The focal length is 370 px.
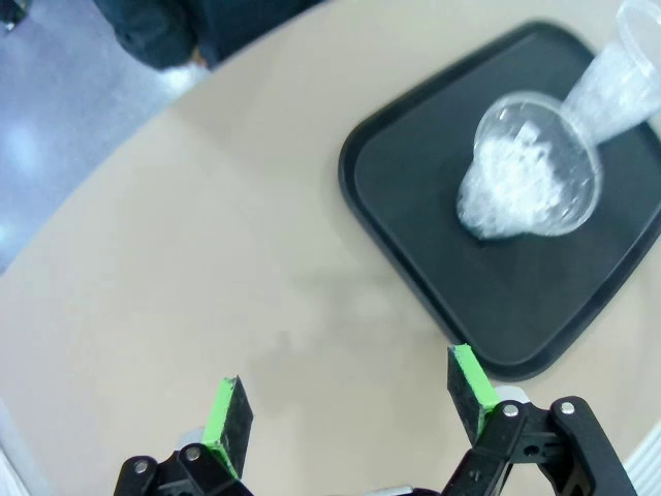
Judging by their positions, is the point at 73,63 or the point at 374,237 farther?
the point at 73,63

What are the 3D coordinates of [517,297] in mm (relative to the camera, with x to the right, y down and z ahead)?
(162, 37, 297)

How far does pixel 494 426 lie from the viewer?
8.9 centimetres

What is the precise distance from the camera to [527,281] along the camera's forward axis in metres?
0.298

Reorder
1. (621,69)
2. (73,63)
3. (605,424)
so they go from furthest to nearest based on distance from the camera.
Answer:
1. (73,63)
2. (605,424)
3. (621,69)

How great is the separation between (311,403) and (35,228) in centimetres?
171.5

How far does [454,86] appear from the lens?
0.325 metres

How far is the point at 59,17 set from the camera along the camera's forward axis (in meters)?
1.555

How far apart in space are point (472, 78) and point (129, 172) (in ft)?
1.173

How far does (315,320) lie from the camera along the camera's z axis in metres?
0.307

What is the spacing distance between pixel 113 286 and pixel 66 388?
132 millimetres

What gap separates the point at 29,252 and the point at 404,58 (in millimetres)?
467

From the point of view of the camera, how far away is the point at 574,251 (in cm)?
29.7

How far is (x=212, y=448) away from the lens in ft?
0.308

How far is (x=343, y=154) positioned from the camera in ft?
1.011

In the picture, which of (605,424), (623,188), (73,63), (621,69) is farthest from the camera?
(73,63)

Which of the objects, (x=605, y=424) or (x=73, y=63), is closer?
(x=605, y=424)

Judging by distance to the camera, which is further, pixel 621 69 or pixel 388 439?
pixel 388 439

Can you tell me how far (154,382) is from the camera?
30.7 cm

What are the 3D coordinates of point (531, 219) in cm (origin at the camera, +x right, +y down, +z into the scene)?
(12.6, -2.2, 21.3)

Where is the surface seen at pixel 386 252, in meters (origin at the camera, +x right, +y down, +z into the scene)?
(0.045, -0.001, 0.301)

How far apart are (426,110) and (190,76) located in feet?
4.531

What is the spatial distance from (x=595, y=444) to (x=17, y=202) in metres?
2.115
